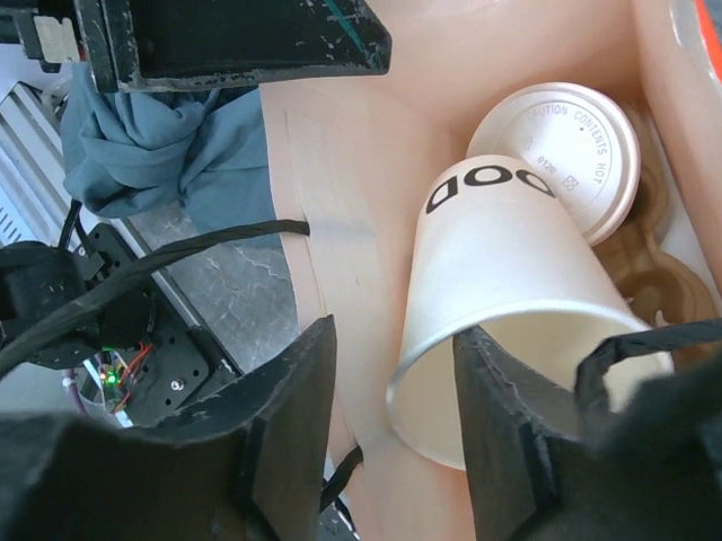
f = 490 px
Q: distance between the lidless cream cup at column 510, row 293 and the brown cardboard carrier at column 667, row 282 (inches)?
8.9
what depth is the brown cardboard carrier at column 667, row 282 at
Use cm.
30.3
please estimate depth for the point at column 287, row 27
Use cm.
14.0
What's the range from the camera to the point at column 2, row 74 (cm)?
56.5
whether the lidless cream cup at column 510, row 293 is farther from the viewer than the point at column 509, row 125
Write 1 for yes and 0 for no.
0
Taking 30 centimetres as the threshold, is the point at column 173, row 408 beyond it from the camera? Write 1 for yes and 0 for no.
1
